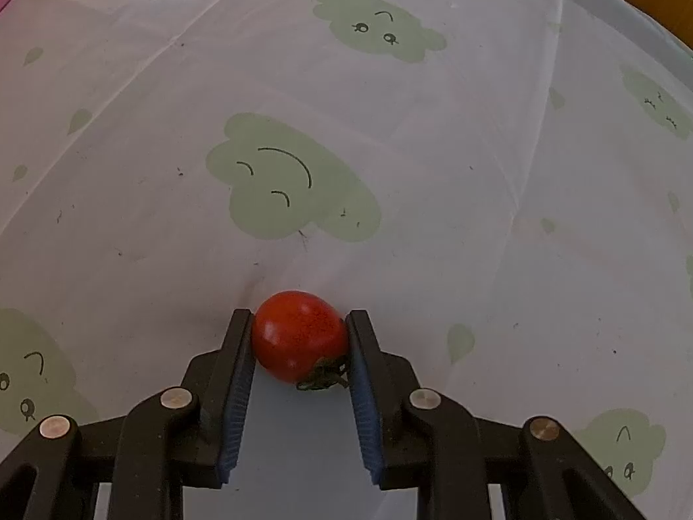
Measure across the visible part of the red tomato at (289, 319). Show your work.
Real size ≈ 2.3 cm
Edge pixels: (274, 294), (317, 365)
Apparent size = sqrt((317 - 274)^2 + (365 - 294)^2) = 83 px
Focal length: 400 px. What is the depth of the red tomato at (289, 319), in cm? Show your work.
Distance from the camera = focal length * real size / apparent size = 400 * 2.3 / 83 = 11.1 cm
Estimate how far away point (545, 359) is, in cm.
11.9
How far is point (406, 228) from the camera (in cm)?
13.9
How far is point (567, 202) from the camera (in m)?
0.14
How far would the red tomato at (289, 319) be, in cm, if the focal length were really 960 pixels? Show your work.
Distance from the camera = focal length * real size / apparent size = 960 * 2.3 / 83 = 26.6 cm
